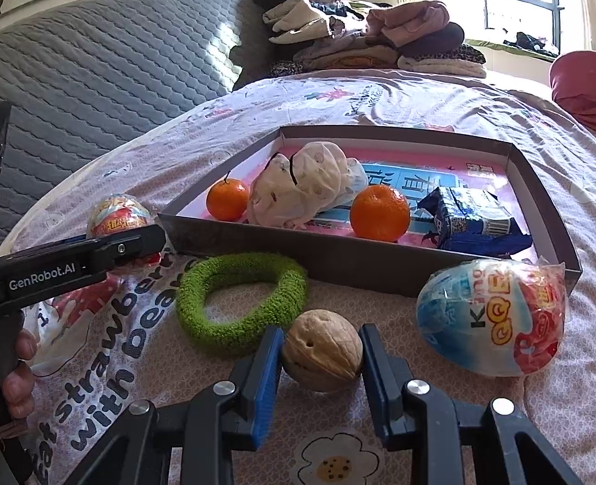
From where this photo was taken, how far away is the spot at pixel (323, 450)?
3.8 in

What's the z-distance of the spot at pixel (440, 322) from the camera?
3.9 in

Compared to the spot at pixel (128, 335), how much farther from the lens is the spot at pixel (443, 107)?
11.6 in

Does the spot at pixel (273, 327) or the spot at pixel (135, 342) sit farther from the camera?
the spot at pixel (135, 342)

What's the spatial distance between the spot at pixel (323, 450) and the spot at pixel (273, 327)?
2.3 in

